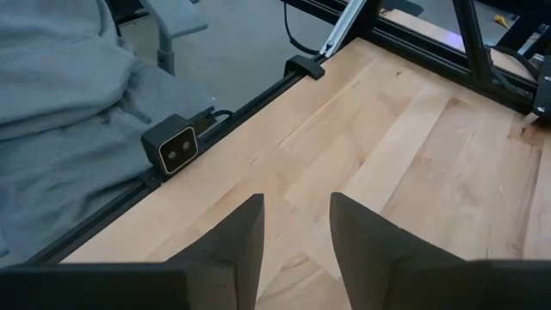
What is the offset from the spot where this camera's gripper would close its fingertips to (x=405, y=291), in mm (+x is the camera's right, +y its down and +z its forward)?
(17, 9, -51)

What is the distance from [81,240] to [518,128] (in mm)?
571

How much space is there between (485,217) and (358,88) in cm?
23.6

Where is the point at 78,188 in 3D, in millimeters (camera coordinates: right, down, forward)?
(-317, 50, 449)

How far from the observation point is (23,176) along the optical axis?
444mm

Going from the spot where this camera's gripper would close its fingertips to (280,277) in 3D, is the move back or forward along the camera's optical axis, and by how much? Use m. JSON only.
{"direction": "forward", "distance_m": 0.140}

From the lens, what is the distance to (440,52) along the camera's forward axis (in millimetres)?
487

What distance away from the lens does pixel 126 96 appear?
54.7cm

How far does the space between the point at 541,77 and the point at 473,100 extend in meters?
0.129

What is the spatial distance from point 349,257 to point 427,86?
452 millimetres

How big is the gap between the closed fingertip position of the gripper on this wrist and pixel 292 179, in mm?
206

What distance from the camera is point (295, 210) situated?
292 mm

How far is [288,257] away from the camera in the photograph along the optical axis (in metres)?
0.261

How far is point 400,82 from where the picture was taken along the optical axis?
449 millimetres

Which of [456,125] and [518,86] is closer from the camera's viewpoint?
[456,125]

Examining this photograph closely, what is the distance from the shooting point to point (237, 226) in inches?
2.93

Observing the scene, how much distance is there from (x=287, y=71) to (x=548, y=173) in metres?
0.380

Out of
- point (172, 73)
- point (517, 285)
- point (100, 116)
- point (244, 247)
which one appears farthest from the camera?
point (172, 73)

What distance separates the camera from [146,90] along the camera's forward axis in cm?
56.7

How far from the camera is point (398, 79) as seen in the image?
1.488 ft

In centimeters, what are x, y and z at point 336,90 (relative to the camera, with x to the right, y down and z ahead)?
(9.3, -10.0, 41.9)

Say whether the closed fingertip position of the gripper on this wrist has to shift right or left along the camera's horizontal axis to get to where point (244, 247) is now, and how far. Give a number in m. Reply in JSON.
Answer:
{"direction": "left", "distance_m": 0.018}

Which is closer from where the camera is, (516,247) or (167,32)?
(516,247)

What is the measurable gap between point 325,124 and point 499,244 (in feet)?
0.763

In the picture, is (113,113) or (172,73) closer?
(113,113)

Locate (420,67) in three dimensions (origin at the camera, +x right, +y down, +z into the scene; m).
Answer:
(0.253, -0.155, 0.481)

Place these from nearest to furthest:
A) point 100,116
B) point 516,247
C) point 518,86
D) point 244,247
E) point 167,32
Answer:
point 244,247 < point 516,247 < point 518,86 < point 100,116 < point 167,32
